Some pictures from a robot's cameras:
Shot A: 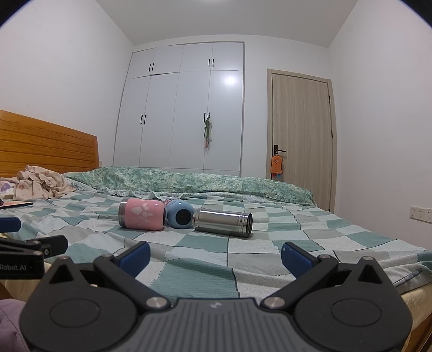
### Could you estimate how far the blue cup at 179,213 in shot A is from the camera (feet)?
1.8 ft

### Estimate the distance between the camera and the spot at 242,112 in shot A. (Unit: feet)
7.7 ft

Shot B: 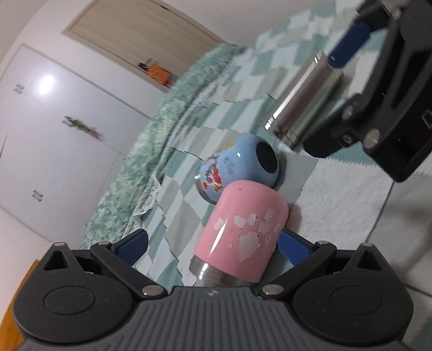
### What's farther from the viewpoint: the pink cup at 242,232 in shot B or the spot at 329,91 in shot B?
the spot at 329,91 in shot B

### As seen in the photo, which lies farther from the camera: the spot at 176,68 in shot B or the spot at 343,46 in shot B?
the spot at 176,68 in shot B

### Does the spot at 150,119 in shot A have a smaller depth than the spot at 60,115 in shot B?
no

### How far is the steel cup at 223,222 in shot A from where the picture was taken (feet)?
1.7 ft

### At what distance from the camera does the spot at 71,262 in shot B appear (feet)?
0.2 ft

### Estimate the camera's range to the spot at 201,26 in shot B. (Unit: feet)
6.3 ft

